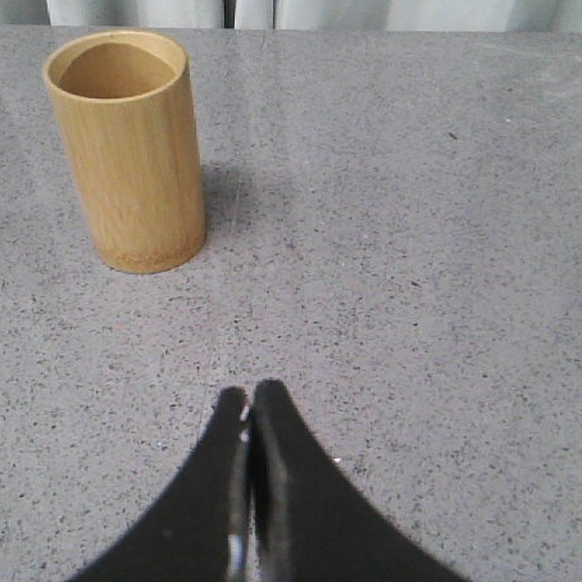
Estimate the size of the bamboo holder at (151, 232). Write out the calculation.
Real size ≈ 14.8 cm
Opposite edges: (105, 33), (174, 266)
Apparent size = √((174 - 105)² + (266 - 33)²) = 243 px
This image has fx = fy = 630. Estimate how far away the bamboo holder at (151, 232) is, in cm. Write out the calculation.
Depth = focal length × real size / apparent size = 630 × 14.8 / 243 = 38.4 cm
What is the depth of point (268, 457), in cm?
8.8
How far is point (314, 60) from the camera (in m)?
0.61
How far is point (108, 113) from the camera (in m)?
0.32
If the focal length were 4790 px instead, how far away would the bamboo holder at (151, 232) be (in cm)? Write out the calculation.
Depth = focal length × real size / apparent size = 4790 × 14.8 / 243 = 291.7 cm
